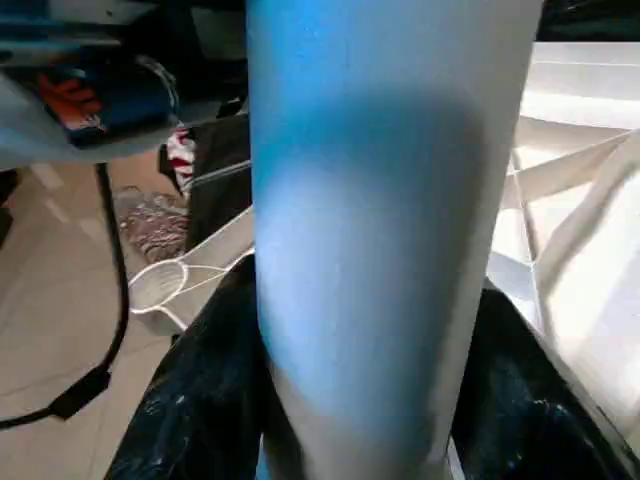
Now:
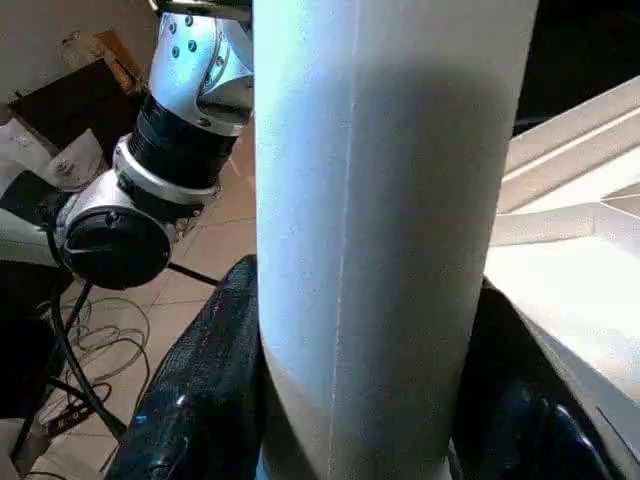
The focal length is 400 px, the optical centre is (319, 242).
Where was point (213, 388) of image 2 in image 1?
on the gripper
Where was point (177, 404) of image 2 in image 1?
on the gripper
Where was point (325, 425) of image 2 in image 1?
moved
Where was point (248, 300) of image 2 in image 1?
on the gripper
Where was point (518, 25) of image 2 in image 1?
moved
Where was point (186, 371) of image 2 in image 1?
on the gripper
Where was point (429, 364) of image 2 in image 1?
on the gripper
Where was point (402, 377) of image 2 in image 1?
moved
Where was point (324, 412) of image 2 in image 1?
moved
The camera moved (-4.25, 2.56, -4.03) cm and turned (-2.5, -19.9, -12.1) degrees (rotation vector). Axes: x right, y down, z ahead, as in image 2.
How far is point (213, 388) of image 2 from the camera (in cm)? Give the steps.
Same point in image 1: it moves with the camera, so can't triangulate
Depth ≈ 5.9 cm
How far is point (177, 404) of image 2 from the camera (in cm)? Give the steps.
Same point in image 1: it moves with the camera, so can't triangulate
Depth ≈ 5.7 cm
